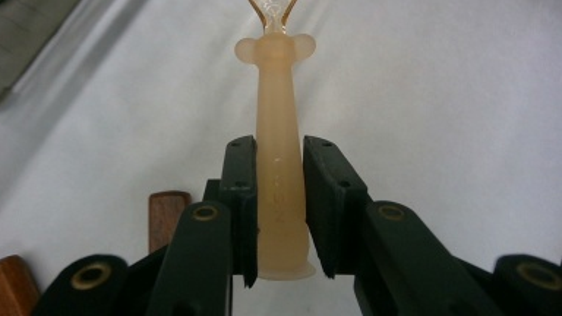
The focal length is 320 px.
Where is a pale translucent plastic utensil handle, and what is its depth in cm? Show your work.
Location: (272, 51)
Edges: (275, 32), (275, 278)
Size in the image = 278 - 32 = 246 px
True size ≈ 6.7 cm
Distance = focal length × true size / size in the image = 320 × 6.7 / 246 = 8.7 cm
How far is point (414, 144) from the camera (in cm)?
14.5
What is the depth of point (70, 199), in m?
0.131
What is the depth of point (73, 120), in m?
0.137
